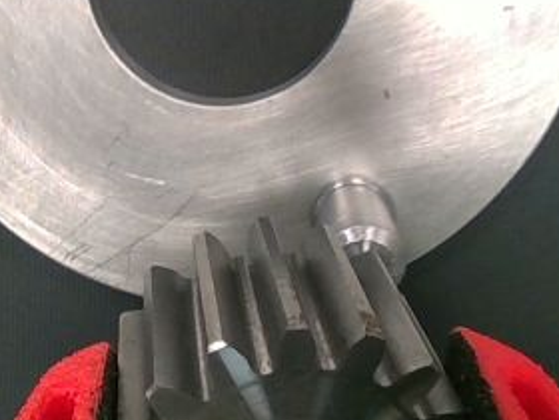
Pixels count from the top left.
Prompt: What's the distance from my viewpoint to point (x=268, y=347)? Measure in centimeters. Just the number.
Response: 8.5

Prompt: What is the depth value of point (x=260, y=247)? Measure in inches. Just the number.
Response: 3.9

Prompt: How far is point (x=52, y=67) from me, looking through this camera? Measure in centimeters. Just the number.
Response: 14.9

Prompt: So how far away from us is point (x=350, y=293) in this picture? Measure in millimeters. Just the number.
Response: 89

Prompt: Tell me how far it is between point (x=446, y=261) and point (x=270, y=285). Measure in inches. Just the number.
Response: 3.3

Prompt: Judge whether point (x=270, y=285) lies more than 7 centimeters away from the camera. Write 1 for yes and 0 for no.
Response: 1

